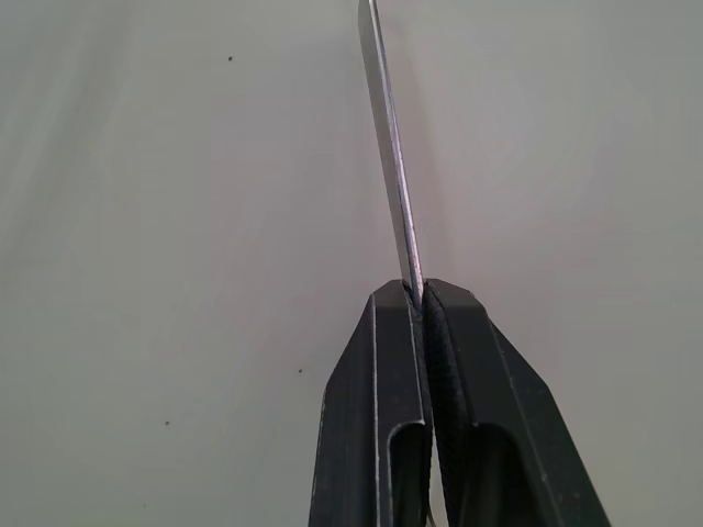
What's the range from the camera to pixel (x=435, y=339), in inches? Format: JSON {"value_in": 3.0}
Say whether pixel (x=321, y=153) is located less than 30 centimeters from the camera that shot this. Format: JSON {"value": true}
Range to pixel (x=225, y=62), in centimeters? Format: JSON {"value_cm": 13.0}
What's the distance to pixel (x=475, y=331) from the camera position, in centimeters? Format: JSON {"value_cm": 7.1}
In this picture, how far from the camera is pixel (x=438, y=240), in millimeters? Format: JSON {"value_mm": 107}
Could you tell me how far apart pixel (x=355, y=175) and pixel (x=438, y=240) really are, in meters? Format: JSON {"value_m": 0.028}
